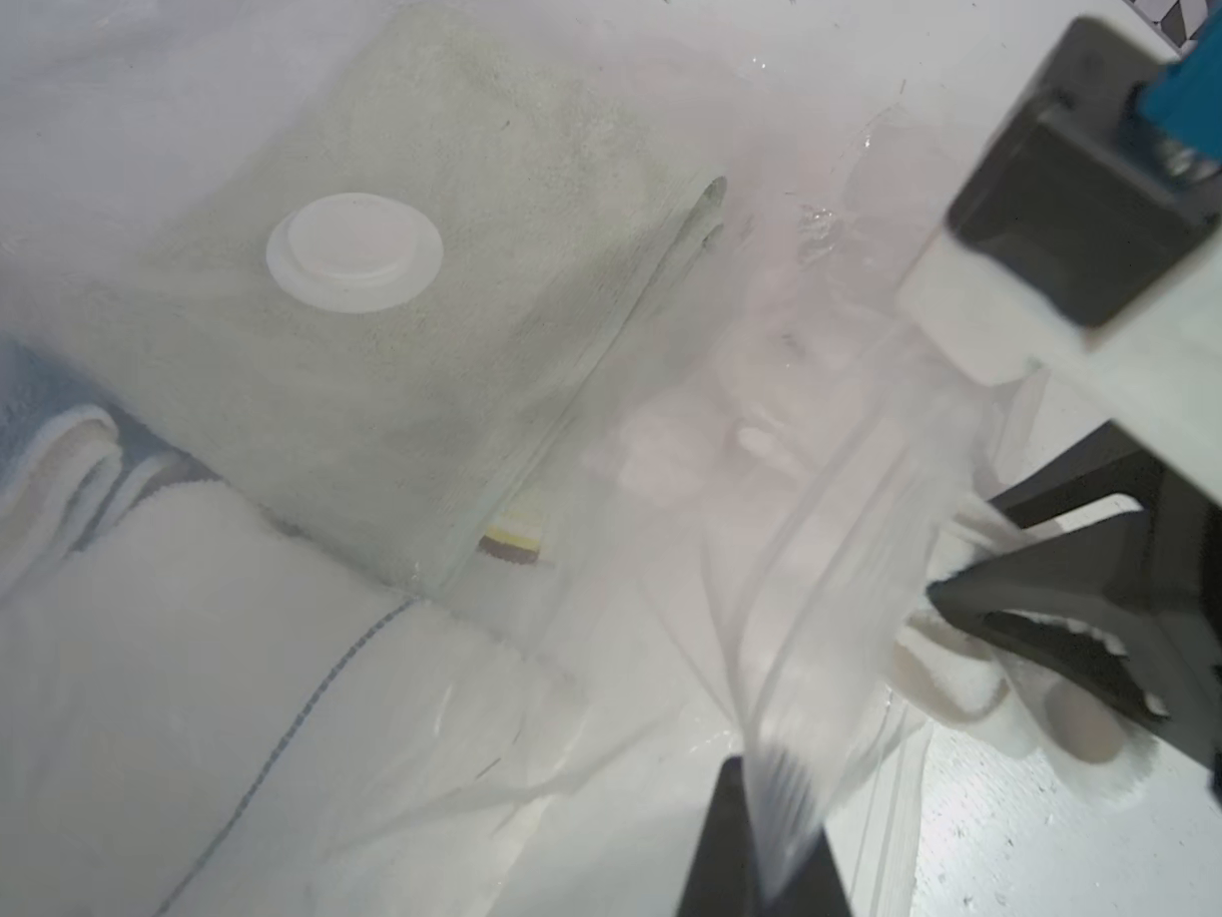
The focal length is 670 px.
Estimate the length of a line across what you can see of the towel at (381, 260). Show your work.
Real size ≈ 17.3 cm
Edge pixels: (249, 167), (572, 396)
Size in pixels = √((572 - 249)² + (396 - 167)²) = 396 px
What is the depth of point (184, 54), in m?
0.31
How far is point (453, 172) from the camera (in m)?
0.31
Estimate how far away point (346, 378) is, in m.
0.27
